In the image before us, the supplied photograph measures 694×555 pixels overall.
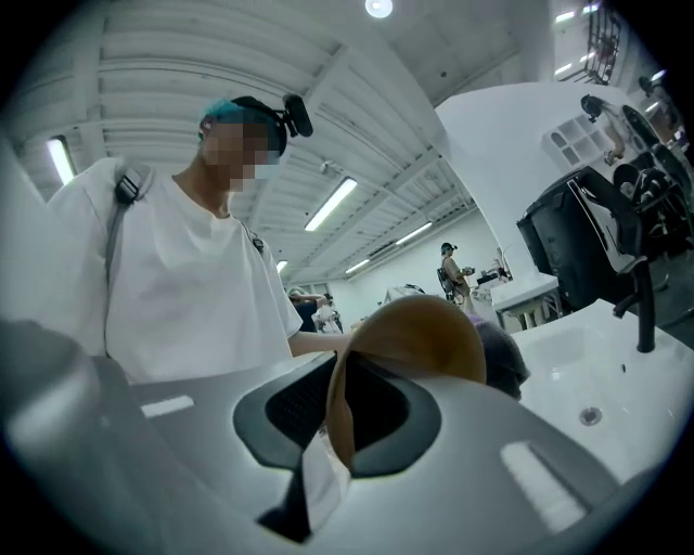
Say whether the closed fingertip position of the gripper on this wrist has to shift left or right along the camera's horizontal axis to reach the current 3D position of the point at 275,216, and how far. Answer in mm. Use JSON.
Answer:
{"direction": "left", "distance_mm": 1110}

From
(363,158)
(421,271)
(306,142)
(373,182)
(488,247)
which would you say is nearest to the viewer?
(306,142)

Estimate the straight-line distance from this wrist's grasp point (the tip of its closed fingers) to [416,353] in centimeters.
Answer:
8.0

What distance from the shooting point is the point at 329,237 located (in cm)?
391.9

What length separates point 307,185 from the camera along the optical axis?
2.169 m

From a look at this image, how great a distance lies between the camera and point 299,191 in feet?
7.297

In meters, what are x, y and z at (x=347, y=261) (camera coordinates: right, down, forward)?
(0.157, -0.332, 5.305)

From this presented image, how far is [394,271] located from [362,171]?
12.334ft

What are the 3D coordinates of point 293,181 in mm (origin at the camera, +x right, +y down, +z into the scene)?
(-669, -1228, 2017)

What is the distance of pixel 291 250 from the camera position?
390.5cm

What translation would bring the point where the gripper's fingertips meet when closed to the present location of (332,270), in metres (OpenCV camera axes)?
(-0.336, -0.103, 5.295)

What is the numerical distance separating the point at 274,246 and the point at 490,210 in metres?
3.728

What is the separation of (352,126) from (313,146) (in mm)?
498

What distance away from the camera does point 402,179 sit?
2.419 metres

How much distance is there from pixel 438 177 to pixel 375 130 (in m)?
1.843

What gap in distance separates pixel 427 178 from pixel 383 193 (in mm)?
961

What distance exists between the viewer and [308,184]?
215.5 cm

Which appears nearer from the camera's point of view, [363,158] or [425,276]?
[363,158]

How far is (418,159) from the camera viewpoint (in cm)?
215.5

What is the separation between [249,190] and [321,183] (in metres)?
1.004

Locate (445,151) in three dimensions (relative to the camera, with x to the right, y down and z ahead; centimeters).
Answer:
(124.8, -147.2, 154.0)

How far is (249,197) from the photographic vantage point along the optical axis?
204.0 centimetres

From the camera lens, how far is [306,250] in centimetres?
420.7

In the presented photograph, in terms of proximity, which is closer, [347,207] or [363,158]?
[363,158]

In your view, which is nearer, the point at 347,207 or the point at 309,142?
the point at 309,142

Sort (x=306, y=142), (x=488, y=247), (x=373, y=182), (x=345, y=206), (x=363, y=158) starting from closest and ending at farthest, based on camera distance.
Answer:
(x=306, y=142) < (x=363, y=158) < (x=373, y=182) < (x=345, y=206) < (x=488, y=247)
